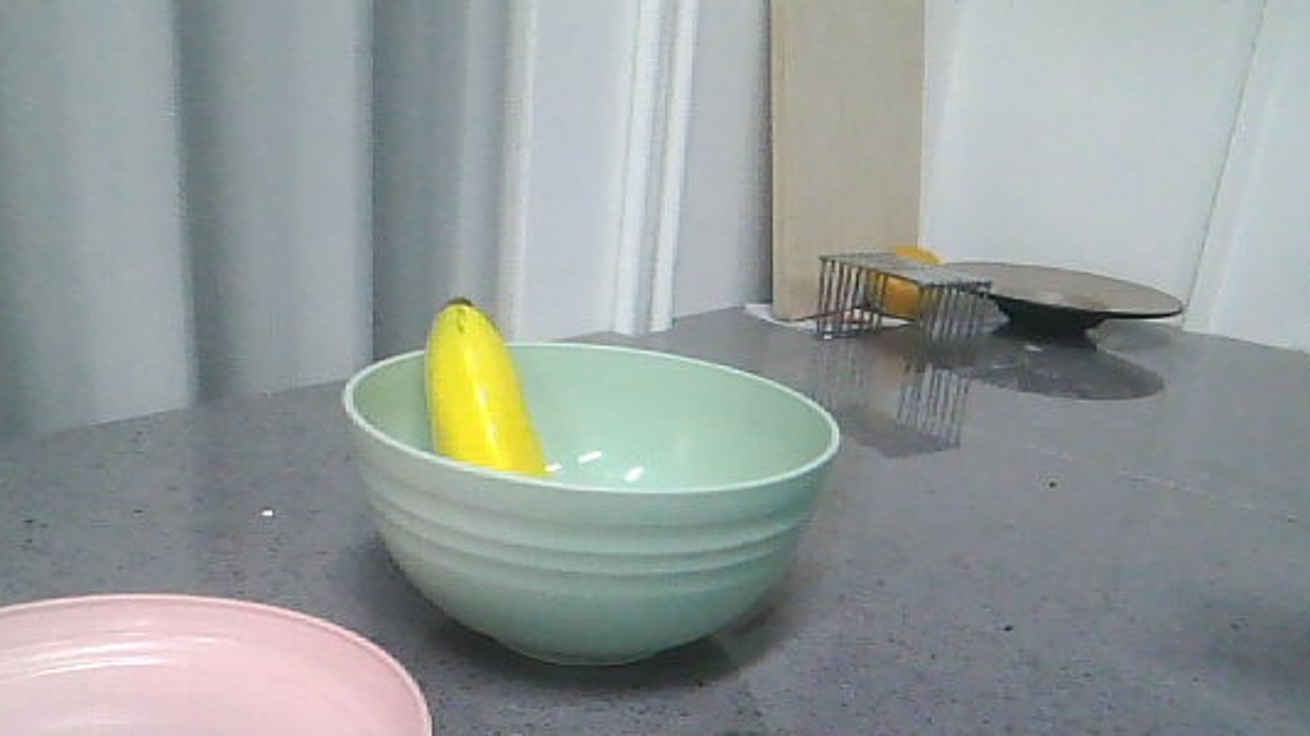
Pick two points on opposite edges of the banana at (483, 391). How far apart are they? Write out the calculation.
True span ≈ 3.9 cm
Edge pixels: (429, 409), (518, 380)
Span in pixels = √((518 − 429)² + (409 − 380)²) = 94 px
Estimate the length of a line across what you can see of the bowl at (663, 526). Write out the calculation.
True span ≈ 16.1 cm
Edge pixels: (371, 504), (813, 504)
Span in pixels = 813 − 371 = 442 px
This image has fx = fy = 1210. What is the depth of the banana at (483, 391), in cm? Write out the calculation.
Distance from the camera = focal length × true span / span in pixels = 1210 × 3.9 / 94 = 50.2 cm
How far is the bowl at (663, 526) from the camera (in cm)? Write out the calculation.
Distance from the camera = focal length × true span / span in pixels = 1210 × 16.1 / 442 = 44.1 cm
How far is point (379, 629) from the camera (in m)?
0.494
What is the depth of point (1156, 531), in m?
0.721
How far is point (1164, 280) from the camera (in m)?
1.323
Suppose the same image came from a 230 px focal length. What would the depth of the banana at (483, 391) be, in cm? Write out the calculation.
Distance from the camera = focal length × true span / span in pixels = 230 × 3.9 / 94 = 9.5 cm
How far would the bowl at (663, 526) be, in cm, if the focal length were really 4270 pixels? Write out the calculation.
Distance from the camera = focal length × true span / span in pixels = 4270 × 16.1 / 442 = 155.5 cm
